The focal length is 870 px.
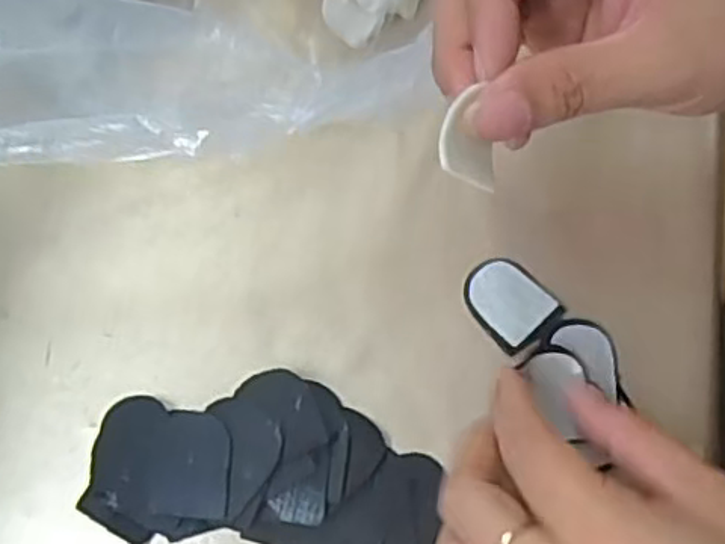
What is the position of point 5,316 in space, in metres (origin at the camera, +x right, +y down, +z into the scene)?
(-0.134, 0.017, 0.324)

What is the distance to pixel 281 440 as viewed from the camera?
0.288 meters

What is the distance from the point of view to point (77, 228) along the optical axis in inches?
13.20

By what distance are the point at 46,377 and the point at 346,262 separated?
0.119m

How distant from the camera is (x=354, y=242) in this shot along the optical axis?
1.107 ft

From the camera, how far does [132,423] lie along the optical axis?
305 mm

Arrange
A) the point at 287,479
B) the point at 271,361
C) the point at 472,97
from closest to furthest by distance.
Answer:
the point at 472,97
the point at 287,479
the point at 271,361

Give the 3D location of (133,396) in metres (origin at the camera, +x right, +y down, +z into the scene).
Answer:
(-0.083, 0.045, 0.313)

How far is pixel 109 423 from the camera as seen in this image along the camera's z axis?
1.015ft

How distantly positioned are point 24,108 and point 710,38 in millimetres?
225

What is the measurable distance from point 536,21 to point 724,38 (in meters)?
0.059

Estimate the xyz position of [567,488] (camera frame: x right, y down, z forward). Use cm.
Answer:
(5.6, 5.9, 23.5)

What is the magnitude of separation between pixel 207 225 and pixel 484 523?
0.522 feet

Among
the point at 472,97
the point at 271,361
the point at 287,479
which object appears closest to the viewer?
the point at 472,97

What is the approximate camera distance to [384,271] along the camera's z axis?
334 millimetres

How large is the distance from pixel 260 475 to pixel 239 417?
2.3 centimetres

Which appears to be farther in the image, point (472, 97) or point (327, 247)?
point (327, 247)

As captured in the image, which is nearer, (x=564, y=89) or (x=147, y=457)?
(x=564, y=89)

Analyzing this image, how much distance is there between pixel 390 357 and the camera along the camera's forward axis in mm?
323

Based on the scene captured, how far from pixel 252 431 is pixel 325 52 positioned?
16.1cm

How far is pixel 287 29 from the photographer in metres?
0.365

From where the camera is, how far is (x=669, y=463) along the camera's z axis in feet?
0.831

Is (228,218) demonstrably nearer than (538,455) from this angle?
No
